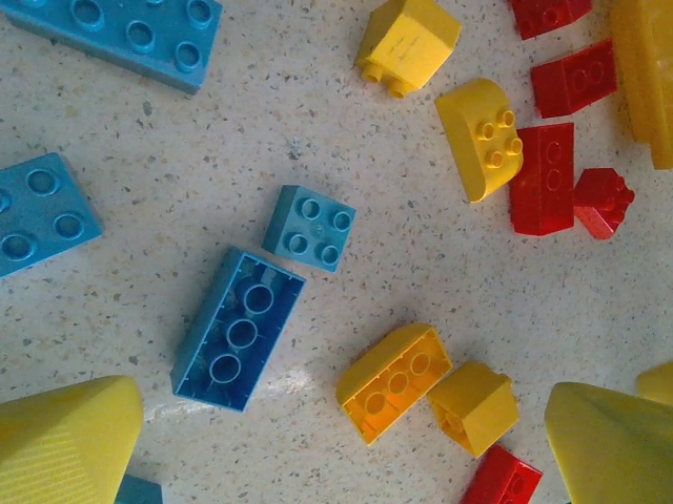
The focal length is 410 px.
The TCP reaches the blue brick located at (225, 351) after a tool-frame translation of 5 cm to the left, 4 cm down and 7 cm forward.
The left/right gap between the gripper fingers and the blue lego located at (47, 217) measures 10 cm to the left.
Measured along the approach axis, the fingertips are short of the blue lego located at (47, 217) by 6 cm.
